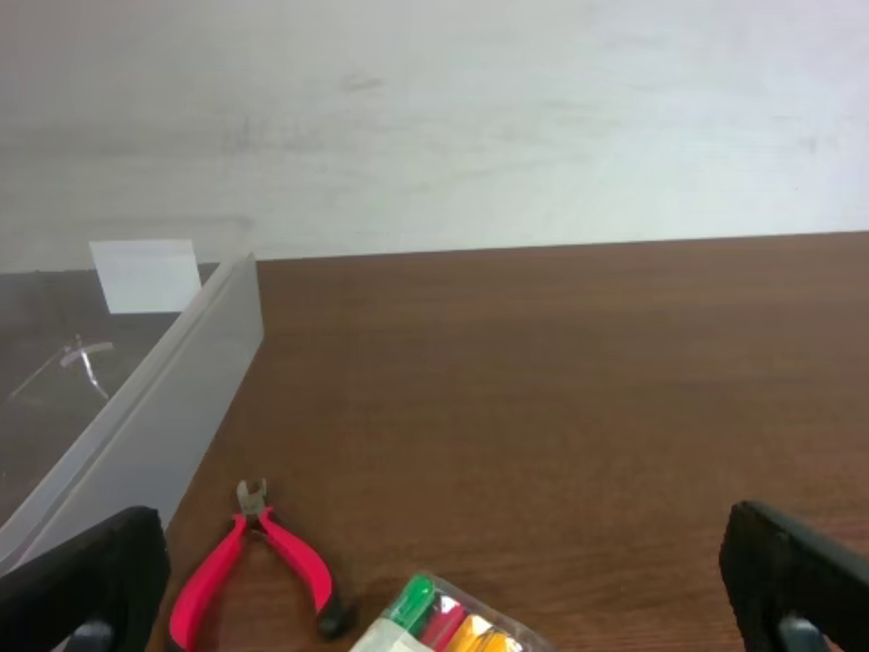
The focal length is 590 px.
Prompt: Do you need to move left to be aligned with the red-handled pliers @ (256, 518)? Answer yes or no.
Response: Yes.

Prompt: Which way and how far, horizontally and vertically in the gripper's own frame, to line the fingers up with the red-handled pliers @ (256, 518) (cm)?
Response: Left by 10.2 cm, down by 15.6 cm.

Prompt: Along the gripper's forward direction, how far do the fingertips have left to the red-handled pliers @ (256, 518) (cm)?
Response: 16.4 cm.

